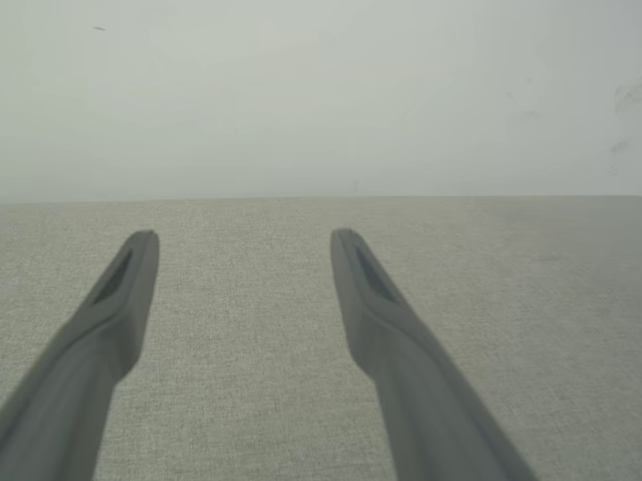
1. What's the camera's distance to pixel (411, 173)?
0.724m
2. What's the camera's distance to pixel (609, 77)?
0.731m
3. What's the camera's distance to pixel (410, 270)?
0.387m
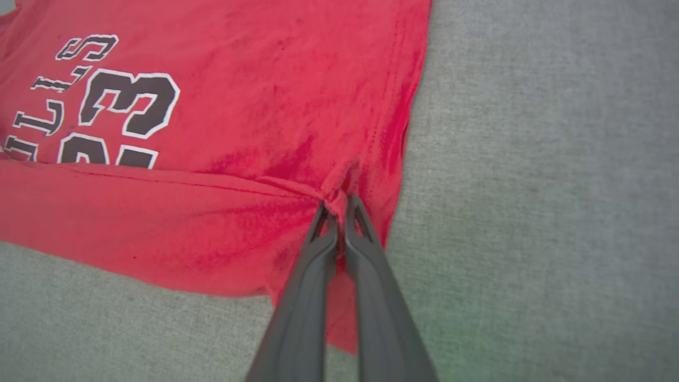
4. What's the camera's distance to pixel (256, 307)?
0.119m
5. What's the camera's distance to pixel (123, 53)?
0.177m
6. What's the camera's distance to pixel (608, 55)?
0.117m
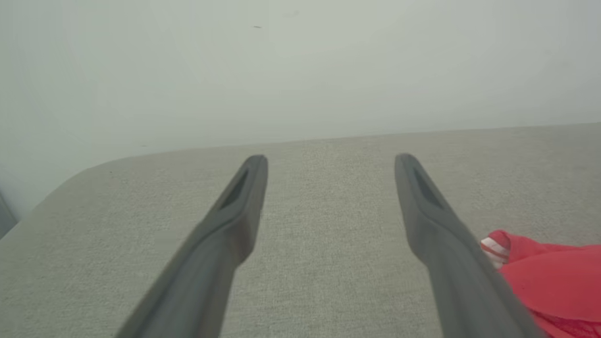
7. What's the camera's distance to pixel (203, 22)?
0.582m
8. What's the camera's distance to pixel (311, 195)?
0.383m
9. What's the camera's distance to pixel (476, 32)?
0.581m
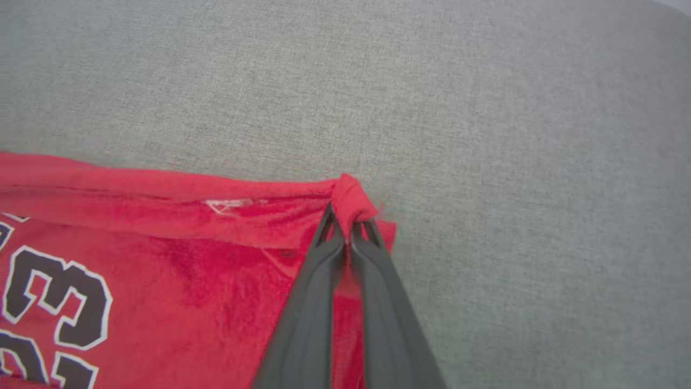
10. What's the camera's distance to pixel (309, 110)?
0.178m
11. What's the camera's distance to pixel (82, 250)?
0.153m
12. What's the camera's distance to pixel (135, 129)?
0.177m
